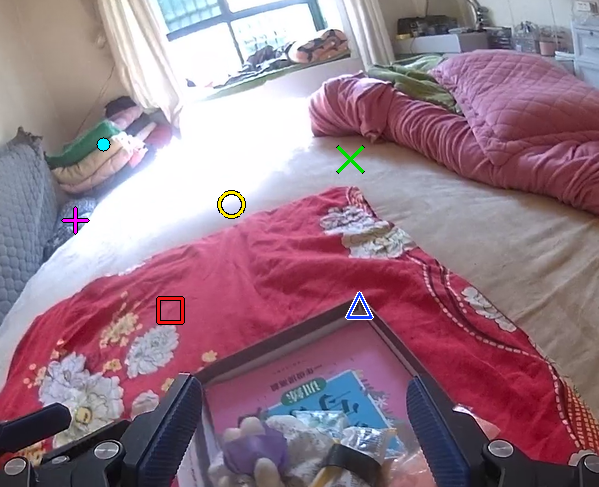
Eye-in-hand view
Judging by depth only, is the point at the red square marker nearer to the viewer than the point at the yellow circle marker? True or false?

True.

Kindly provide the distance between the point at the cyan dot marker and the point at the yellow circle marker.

Looks like 1.330 metres.

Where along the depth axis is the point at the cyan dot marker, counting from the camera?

I'd say 1.705 metres.

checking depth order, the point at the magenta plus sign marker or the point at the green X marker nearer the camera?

It looks like the point at the green X marker is nearer.

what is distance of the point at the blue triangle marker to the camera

I'd estimate 0.408 metres.

